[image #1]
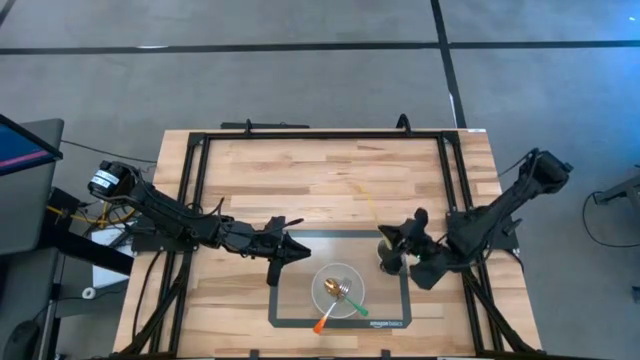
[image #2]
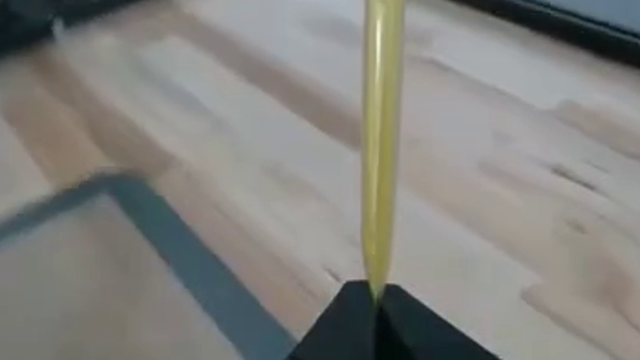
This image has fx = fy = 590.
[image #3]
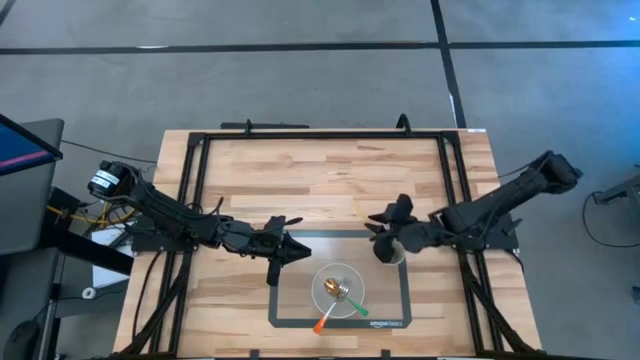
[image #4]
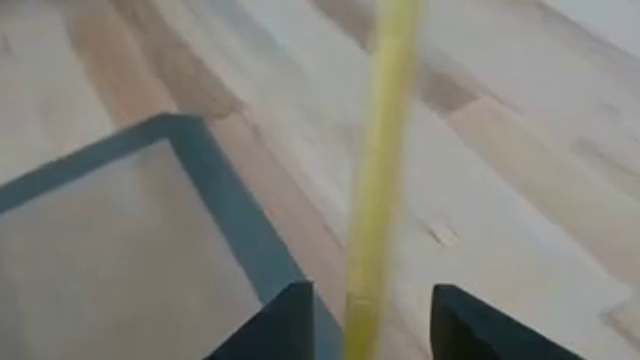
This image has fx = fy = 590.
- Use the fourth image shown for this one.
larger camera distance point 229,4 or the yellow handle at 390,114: Point 229,4.
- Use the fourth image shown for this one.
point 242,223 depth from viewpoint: 0.327 m.
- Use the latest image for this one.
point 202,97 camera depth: 0.404 m.
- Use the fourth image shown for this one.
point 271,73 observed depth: 0.412 m.
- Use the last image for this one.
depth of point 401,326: 0.275 m.
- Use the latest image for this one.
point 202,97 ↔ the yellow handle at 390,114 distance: 0.129 m.
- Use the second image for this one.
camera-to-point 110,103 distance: 0.489 m.
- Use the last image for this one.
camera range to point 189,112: 0.396 m.
